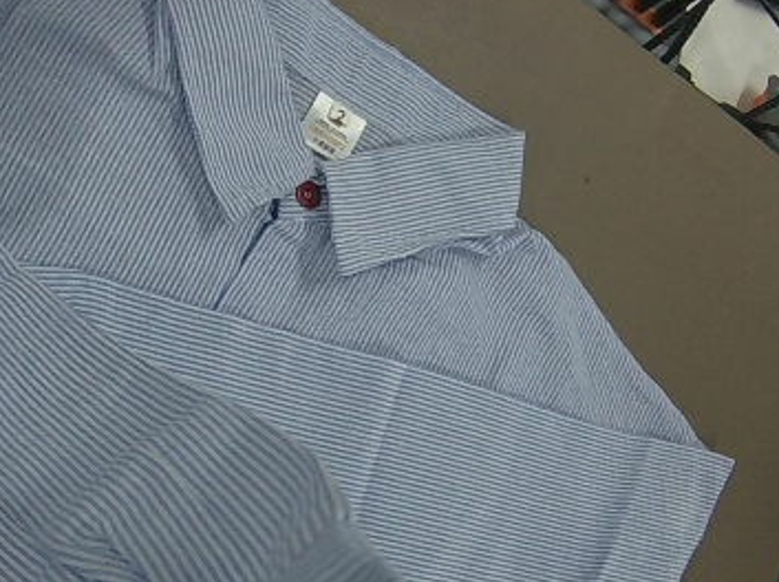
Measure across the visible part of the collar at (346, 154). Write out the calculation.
True size ~ 15.5 cm
Edges: (173, 29), (459, 236)
Size in the image = sqrt((459 - 173)**2 + (236 - 29)**2) = 353 px
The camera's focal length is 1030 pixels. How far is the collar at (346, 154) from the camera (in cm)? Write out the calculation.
Distance from the camera = focal length * true size / size in the image = 1030 * 15.5 / 353 = 45.2 cm
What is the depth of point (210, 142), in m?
0.421
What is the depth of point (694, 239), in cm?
53.7
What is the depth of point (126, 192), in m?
0.413
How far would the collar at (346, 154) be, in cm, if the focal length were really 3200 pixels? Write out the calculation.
Distance from the camera = focal length * true size / size in the image = 3200 * 15.5 / 353 = 140.5 cm
